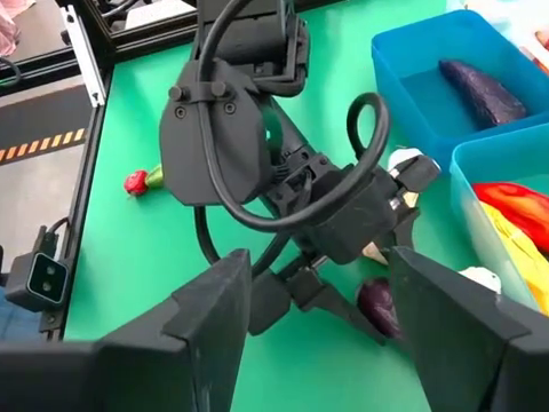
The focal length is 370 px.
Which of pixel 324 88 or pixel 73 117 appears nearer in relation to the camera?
pixel 324 88

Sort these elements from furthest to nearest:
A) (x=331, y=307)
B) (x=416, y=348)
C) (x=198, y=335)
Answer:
(x=331, y=307)
(x=416, y=348)
(x=198, y=335)

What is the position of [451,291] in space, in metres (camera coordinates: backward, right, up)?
(-0.075, 0.036, -0.017)

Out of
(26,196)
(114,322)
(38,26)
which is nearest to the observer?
(114,322)

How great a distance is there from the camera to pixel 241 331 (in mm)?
95

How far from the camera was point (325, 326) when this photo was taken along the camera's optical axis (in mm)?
321

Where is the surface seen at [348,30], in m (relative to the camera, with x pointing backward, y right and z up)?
(-0.574, 0.115, 0.273)

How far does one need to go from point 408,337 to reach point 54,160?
2.39 metres

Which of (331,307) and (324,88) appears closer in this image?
(331,307)

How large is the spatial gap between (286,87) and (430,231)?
8.23 inches

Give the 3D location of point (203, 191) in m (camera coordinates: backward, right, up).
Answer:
(-0.198, -0.038, 0.008)

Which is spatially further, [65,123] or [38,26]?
[38,26]

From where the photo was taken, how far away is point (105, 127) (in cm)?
55.9

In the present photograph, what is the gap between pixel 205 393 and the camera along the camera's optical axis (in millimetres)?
68

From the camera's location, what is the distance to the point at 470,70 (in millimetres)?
425

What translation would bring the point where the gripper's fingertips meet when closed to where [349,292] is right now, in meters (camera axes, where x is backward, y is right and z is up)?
(-0.225, 0.055, -0.059)

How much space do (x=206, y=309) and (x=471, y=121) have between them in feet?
1.44

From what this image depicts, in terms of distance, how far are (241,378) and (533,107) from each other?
0.38 meters

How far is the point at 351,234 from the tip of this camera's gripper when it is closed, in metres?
0.11

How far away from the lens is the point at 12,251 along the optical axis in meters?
1.75

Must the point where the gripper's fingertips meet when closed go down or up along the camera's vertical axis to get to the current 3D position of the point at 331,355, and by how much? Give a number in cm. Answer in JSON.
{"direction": "down", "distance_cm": 10.5}

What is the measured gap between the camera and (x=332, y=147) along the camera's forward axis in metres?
0.44

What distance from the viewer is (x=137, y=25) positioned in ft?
2.31

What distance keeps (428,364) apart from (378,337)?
222 mm

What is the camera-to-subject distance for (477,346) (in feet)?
0.21

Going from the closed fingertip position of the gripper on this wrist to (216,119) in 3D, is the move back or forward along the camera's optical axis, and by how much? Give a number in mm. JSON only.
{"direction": "forward", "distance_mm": 85}

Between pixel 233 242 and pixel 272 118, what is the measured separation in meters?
0.21
